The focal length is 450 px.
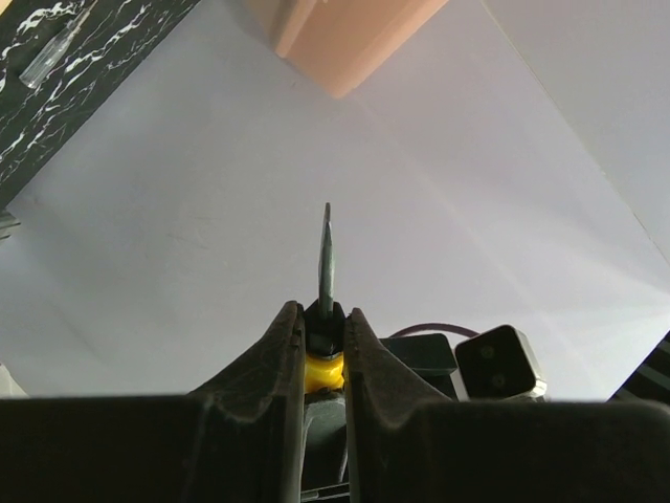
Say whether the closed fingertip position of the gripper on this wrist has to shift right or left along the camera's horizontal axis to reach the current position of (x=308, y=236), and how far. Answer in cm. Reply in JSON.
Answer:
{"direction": "left", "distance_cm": 4.0}

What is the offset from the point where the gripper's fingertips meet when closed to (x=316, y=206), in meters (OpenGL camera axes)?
(-0.026, 0.091, -0.586)

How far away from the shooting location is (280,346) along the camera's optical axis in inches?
3.99

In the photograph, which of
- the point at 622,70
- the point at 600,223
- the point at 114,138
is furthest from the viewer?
the point at 600,223

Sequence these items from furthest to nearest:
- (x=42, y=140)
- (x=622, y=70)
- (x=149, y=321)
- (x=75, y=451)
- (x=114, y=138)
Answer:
(x=149, y=321) → (x=114, y=138) → (x=622, y=70) → (x=42, y=140) → (x=75, y=451)

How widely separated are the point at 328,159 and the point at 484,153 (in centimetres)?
25.9

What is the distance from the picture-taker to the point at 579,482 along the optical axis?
3.0cm

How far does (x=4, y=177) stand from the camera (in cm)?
53.0

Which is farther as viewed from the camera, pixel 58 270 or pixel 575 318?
pixel 575 318

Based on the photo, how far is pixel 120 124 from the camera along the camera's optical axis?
0.67 m

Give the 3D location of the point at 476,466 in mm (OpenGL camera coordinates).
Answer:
(10, -15, -31)

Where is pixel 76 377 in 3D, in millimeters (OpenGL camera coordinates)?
(-434, -212, -748)

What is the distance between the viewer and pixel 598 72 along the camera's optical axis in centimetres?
64.0

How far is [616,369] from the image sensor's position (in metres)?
0.87

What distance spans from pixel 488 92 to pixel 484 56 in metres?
0.06

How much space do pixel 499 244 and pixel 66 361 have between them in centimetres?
75.8

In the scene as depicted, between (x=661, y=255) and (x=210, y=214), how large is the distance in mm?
814

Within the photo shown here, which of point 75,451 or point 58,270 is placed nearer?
point 75,451

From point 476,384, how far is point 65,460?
27.1 cm

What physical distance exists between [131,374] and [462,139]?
2.216 ft

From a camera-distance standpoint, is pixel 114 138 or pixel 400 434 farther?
pixel 114 138

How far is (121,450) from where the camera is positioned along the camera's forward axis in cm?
3.1

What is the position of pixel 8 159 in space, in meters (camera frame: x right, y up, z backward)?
(-0.369, 0.104, -0.504)

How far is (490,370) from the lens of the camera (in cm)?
27.0

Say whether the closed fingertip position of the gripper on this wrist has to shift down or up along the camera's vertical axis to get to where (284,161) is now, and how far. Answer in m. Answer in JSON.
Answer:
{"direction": "up", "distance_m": 0.160}

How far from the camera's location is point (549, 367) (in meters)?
0.85

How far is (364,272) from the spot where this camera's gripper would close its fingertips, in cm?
62.1
